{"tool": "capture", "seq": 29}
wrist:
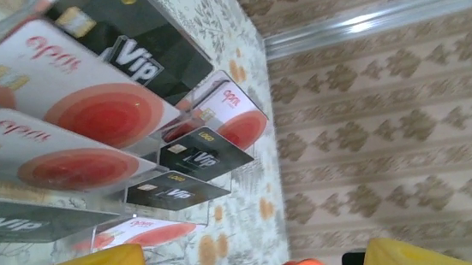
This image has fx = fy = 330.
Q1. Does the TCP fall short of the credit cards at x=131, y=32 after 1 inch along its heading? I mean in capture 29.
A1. Yes.

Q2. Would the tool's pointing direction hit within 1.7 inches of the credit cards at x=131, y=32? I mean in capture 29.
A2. No.

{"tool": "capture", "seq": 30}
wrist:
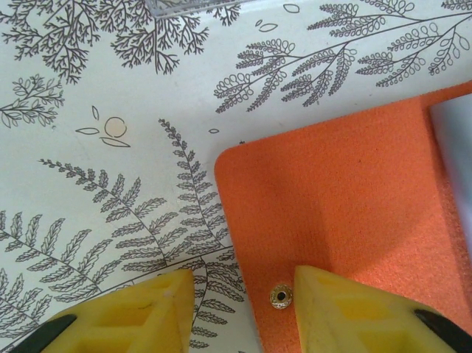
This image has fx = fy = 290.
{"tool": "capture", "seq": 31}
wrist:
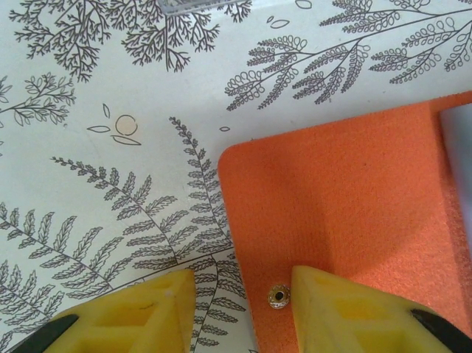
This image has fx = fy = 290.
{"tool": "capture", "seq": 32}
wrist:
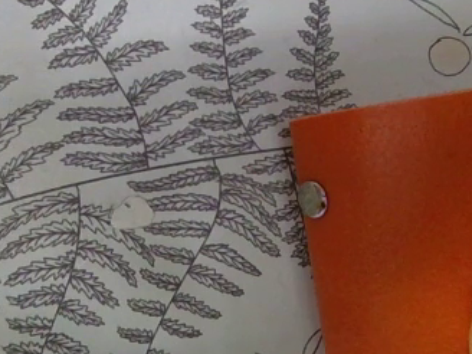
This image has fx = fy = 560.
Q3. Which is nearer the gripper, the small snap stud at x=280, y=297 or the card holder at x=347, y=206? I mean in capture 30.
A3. small snap stud

